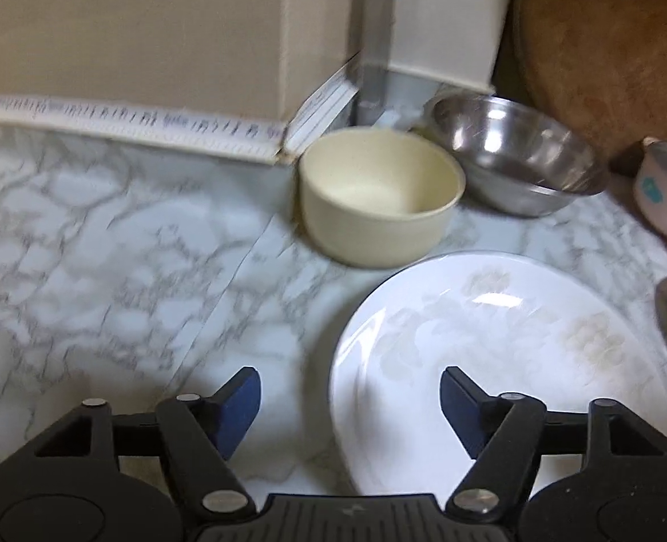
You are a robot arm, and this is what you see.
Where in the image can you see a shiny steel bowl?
(516,165)
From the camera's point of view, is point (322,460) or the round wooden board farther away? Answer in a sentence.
In this photo, of the round wooden board and point (322,460), the more distant one is the round wooden board.
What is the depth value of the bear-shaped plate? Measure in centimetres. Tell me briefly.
There isn't a bear-shaped plate in this view.
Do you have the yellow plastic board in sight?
No
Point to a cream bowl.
(380,194)
